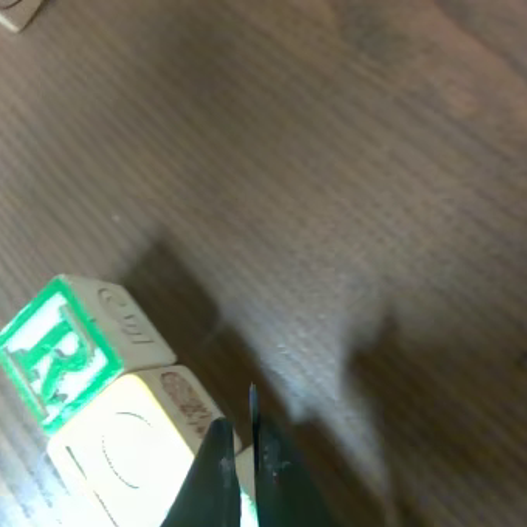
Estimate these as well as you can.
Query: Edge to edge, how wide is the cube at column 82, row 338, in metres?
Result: 0.038 m.
